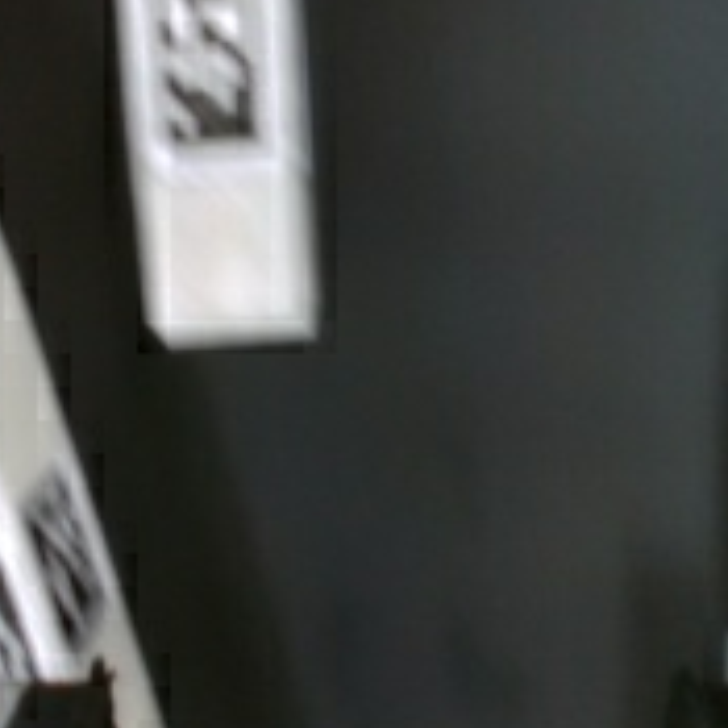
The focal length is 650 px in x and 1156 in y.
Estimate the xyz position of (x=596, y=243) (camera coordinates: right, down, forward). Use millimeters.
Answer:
(56, -16, 160)

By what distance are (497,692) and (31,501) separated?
0.378ft

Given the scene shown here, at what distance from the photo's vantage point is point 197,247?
0.424 feet

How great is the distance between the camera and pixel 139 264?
159mm

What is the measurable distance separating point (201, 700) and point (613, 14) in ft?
0.455

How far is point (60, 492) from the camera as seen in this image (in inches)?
6.02

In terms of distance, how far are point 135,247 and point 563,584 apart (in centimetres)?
11.7

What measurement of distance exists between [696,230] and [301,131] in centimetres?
9.5

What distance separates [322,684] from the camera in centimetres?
17.0

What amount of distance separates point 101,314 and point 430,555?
0.088 meters

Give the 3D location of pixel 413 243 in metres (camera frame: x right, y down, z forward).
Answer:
(0.012, -0.016, 0.159)

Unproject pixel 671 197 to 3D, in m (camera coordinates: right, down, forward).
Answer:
(0.073, -0.022, 0.159)

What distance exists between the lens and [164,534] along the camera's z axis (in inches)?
6.52

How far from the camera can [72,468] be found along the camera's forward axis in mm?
162

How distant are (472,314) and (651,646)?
6.7 cm

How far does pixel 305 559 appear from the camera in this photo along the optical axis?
16.7 centimetres

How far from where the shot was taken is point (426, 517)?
166 mm

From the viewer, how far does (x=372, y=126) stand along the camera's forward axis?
0.156 meters
